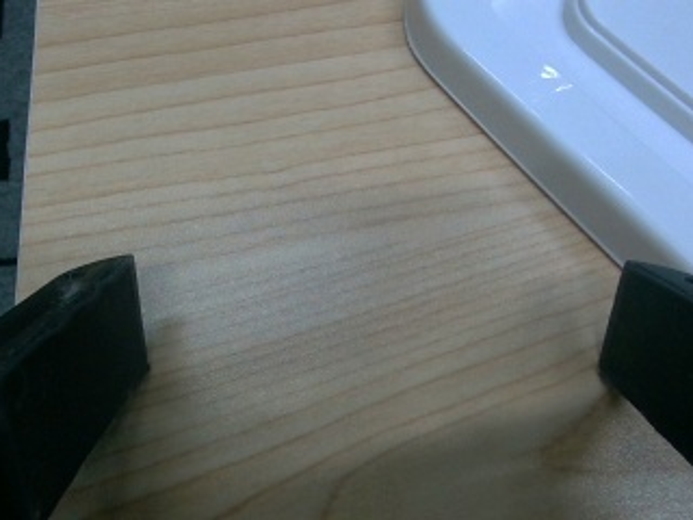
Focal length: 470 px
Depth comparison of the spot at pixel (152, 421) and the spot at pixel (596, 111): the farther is the spot at pixel (596, 111).
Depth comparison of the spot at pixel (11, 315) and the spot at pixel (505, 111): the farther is the spot at pixel (505, 111).
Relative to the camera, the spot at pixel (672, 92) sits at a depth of 5.1 inches.
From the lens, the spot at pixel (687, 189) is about 4.4 inches away.
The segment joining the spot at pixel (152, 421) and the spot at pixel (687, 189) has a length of 5.1 inches.
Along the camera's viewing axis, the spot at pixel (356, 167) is 4.8 inches out.
